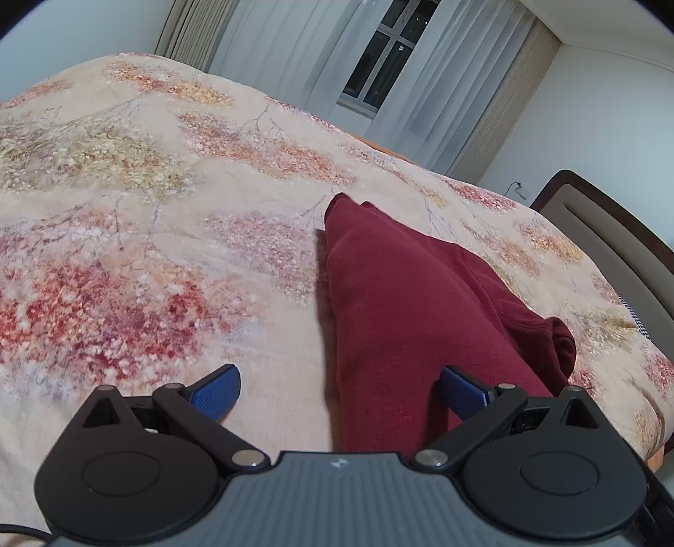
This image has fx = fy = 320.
- floral bedspread in frame: yes
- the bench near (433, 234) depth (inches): no bench visible
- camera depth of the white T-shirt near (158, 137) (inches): not in view
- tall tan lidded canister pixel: tall tan lidded canister not visible
- foreground pick, the surface at (564, 164) vs the dark red garment near (400, 295): dark red garment near (400, 295)
